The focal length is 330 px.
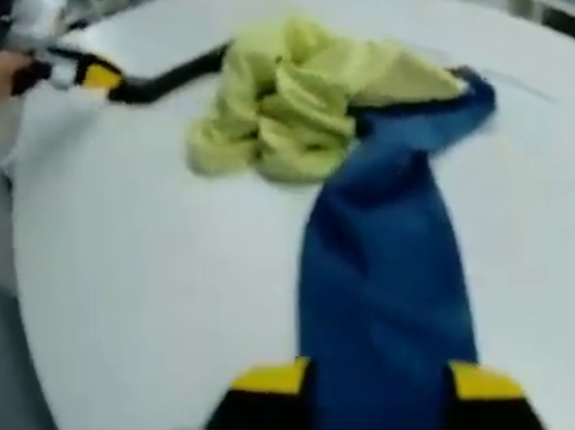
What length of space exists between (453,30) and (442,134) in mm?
432

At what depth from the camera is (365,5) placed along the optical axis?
0.676 m

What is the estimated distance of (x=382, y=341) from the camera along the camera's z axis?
0.148 meters

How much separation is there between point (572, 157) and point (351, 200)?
235 mm

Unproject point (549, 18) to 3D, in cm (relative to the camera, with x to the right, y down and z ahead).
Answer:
(224.2, -187.2, 189.4)

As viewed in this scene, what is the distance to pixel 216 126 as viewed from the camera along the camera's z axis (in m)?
0.259

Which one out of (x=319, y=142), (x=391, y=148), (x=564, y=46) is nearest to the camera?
(x=391, y=148)

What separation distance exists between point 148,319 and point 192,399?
5.7 cm

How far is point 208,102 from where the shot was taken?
35.4cm

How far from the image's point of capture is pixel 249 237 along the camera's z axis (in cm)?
21.3

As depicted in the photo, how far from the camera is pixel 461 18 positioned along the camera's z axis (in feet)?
1.966

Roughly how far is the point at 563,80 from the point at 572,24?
289.6cm

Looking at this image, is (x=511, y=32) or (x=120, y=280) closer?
(x=120, y=280)

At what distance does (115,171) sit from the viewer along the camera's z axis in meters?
0.288

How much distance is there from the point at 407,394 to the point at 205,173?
0.706ft

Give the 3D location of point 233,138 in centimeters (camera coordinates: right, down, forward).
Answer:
(-4.5, -6.0, 25.8)

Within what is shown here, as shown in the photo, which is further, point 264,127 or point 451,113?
point 451,113

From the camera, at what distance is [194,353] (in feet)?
0.533

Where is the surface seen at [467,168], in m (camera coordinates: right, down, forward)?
(0.141, -0.037, 0.231)

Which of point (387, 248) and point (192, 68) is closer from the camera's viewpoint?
point (387, 248)

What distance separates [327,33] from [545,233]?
0.252 metres

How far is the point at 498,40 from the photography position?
48.5 cm

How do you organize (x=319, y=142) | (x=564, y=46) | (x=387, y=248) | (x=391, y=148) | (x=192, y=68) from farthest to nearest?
(x=564, y=46)
(x=192, y=68)
(x=319, y=142)
(x=391, y=148)
(x=387, y=248)
